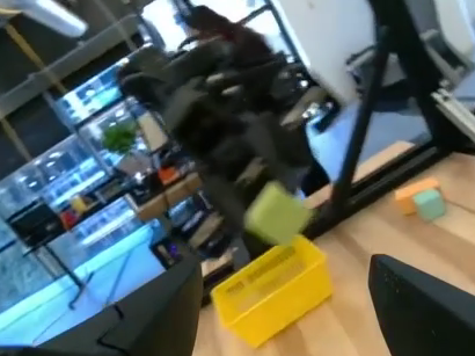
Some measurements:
**Question:** In the picture, would the orange cube at (426, 184) be moved right or left to get to the matte green cube at (277, 215)?
**Answer:** Left.

**Question:** If a person carried the orange cube at (426, 184) to the matte green cube at (277, 215), would they be moving it farther from the camera or closer to the camera?
**Answer:** Closer.

**Question:** Based on the image, is the matte green cube at (277, 215) more than 7.9 cm across? Answer yes or no.
**Answer:** No.

